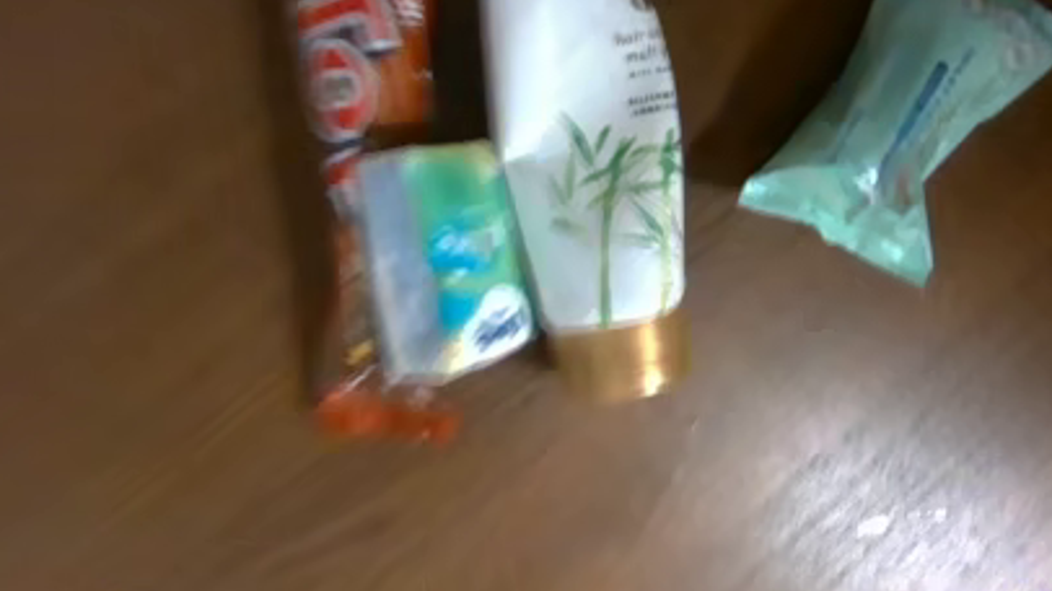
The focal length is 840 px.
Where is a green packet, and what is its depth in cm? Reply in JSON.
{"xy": [965, 40], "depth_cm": 30.0}
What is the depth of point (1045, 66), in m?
0.309
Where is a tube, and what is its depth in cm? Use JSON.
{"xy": [584, 115], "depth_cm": 26.9}
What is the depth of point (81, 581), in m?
0.293
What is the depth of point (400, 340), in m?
0.256
